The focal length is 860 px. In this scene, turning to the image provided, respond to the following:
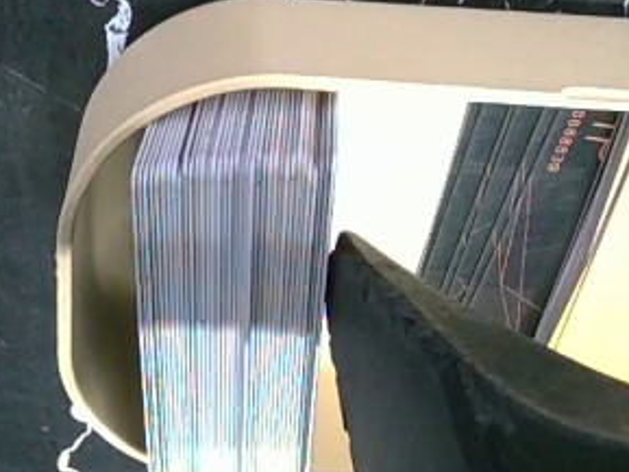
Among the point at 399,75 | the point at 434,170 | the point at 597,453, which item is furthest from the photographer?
the point at 434,170

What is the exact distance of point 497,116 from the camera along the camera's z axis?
0.635 ft

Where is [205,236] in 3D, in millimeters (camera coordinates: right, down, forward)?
(-17, 0, 135)

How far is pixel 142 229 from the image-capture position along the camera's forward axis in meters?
0.134

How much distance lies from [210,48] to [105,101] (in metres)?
0.023

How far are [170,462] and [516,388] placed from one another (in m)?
0.098

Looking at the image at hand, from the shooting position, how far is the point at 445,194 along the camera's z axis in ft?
0.670

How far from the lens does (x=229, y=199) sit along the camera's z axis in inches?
5.17

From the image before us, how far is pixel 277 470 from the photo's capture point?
17.1 cm

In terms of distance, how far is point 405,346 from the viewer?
10.3cm

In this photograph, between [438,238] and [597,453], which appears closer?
[597,453]

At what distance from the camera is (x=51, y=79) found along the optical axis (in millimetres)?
175

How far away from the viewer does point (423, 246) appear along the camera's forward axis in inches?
8.32

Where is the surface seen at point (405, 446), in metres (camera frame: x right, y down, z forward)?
(0.010, 0.024, 0.104)

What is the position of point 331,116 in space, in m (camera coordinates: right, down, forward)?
(0.003, -0.019, 0.137)

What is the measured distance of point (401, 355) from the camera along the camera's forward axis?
0.345 feet

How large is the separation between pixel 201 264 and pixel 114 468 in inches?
5.59

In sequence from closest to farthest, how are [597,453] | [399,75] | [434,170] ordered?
[597,453]
[399,75]
[434,170]

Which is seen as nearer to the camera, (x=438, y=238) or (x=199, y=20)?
(x=199, y=20)

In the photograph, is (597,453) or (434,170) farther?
(434,170)

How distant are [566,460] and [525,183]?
0.485ft

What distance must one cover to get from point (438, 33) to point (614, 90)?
0.030 metres
